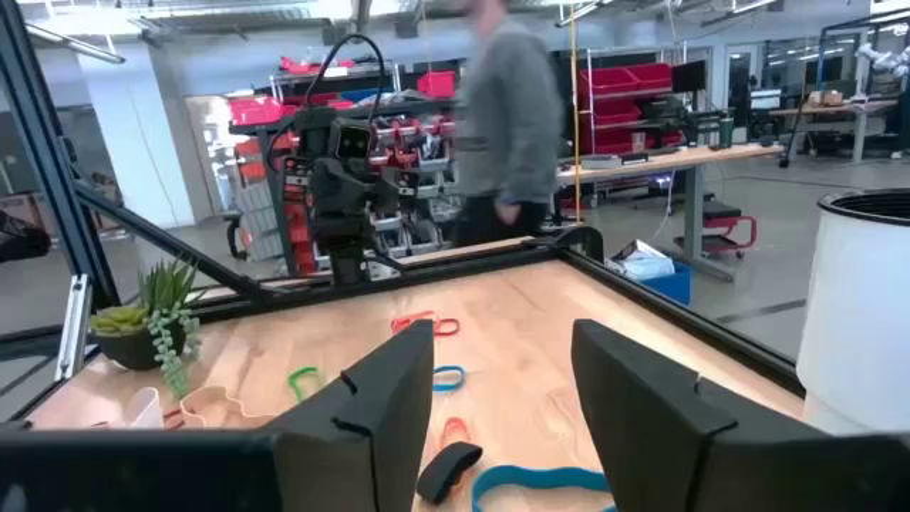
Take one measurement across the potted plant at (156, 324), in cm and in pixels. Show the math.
Physical size ≈ 14.1 cm
Edge pixels: (131, 369), (191, 266)
Size in pixels = √((191 - 131)² + (369 - 266)²) = 119 px
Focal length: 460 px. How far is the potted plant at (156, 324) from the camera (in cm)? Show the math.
Distance = focal length · physical size / size in pixels = 460 · 14.1 / 119 = 54.5 cm
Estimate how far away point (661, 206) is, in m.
4.17
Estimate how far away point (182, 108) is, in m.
4.66
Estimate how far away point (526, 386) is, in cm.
43.9
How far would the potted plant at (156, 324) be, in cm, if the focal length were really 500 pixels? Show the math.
Distance = focal length · physical size / size in pixels = 500 · 14.1 / 119 = 59.2 cm
